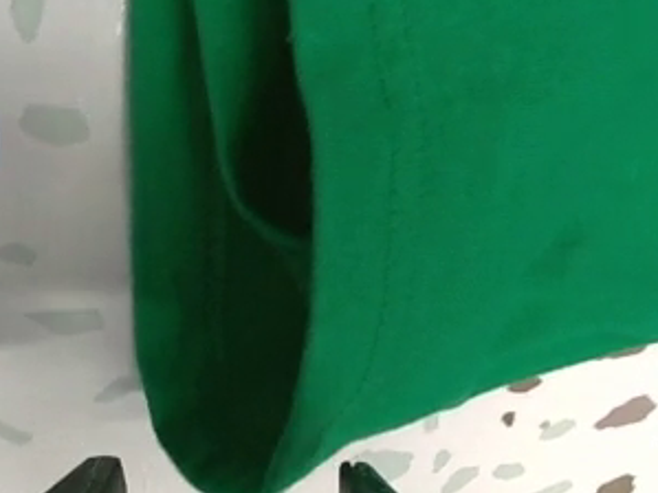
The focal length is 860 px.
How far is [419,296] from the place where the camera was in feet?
0.564

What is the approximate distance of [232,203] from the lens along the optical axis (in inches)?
6.29

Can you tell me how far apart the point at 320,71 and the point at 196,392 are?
0.074 meters

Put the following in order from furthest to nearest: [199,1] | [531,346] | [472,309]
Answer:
1. [531,346]
2. [472,309]
3. [199,1]

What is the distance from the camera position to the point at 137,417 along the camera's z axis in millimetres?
185

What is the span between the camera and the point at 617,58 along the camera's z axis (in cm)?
17.5

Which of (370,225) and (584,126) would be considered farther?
(584,126)

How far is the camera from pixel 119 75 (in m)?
0.146

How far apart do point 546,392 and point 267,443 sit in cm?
9.4

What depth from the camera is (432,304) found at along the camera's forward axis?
0.176 metres

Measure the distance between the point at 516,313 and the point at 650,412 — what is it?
0.094 m

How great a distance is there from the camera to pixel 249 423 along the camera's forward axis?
0.180 m

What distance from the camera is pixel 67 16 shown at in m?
0.138

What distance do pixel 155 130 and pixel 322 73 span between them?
0.103ft

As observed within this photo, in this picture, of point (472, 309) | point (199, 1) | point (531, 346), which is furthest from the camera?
point (531, 346)

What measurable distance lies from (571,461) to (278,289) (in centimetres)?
13.2

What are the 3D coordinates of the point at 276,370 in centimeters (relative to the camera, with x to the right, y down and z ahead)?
(-1.1, 2.6, 18.0)

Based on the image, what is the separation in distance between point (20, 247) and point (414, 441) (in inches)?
4.68

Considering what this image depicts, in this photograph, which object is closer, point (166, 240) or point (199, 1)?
point (199, 1)

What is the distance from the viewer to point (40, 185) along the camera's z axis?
0.150m

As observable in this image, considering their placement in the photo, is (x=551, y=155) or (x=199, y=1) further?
(x=551, y=155)

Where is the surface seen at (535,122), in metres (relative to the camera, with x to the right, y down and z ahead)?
(0.040, -0.024, 0.172)

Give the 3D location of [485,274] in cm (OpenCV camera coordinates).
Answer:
(3.2, 0.6, 18.2)
